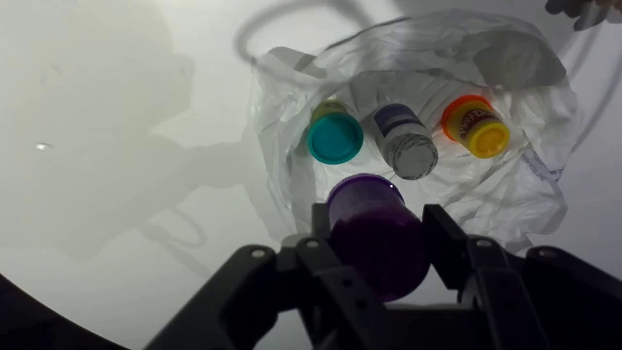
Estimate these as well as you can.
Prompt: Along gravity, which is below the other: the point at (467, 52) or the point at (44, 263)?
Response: the point at (44, 263)

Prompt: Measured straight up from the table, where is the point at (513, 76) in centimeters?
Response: 3.7 cm

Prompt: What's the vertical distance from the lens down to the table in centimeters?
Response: 33.7 cm

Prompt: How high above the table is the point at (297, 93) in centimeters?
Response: 5.8 cm

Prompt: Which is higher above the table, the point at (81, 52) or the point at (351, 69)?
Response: the point at (351, 69)

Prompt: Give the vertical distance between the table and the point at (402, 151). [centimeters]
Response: 8.6 cm

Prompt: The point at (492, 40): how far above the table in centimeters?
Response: 4.6 cm

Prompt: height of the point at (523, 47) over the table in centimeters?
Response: 5.3 cm

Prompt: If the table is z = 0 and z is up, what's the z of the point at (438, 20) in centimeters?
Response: 4.1 cm

